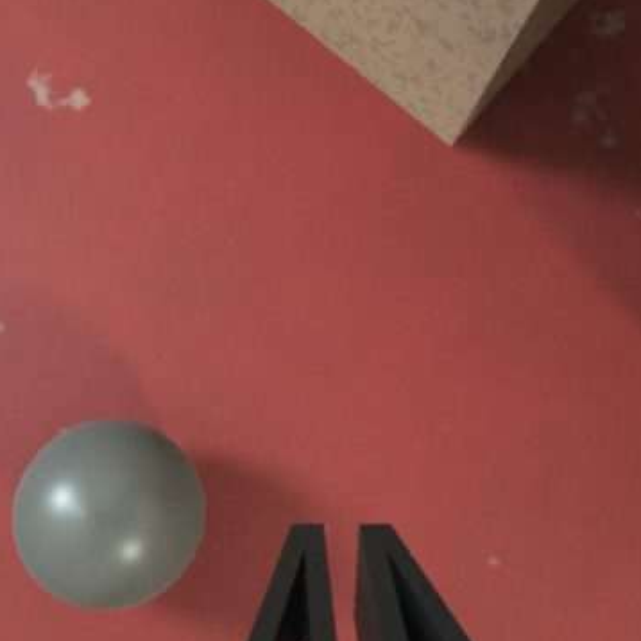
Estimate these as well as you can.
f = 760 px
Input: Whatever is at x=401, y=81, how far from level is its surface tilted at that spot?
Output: About 90°.
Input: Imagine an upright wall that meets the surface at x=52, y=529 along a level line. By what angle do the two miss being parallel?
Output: About 67°.
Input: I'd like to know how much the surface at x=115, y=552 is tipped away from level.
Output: About 23°.
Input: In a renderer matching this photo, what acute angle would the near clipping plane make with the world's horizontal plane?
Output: About 11°.
